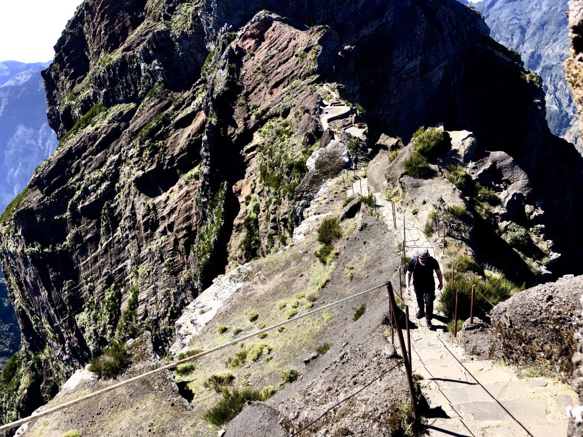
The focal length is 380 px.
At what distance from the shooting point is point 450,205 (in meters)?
13.1

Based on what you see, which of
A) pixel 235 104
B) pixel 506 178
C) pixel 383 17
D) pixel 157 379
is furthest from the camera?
pixel 383 17

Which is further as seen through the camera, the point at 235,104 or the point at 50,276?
the point at 50,276

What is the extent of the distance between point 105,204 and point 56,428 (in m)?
47.6

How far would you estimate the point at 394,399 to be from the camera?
5.64m

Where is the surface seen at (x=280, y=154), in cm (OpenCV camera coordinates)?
(-85, -517, 3062)

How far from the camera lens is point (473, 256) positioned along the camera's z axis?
10594mm

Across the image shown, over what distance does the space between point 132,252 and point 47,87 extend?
52.2 meters

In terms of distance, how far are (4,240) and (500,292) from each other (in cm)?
7457

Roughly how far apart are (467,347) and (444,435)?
94.8 inches

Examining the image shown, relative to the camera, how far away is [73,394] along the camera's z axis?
466 inches

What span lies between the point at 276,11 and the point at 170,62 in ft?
57.6

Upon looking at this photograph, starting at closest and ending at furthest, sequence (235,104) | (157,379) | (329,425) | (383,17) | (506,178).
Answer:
(329,425) → (157,379) → (506,178) → (235,104) → (383,17)

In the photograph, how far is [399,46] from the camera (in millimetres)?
51750

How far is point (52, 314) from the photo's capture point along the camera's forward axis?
56750mm

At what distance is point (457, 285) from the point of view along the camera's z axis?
8.59 m

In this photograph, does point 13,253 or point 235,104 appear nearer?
point 235,104

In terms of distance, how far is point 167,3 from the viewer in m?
60.0

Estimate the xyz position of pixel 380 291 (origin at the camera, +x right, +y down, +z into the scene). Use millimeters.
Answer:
(2347, 1912, 9992)

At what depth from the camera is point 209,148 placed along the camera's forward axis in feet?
133

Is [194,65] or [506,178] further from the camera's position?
[194,65]

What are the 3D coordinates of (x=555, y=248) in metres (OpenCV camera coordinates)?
(11.95, 1.35, 17.17)

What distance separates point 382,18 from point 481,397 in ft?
184
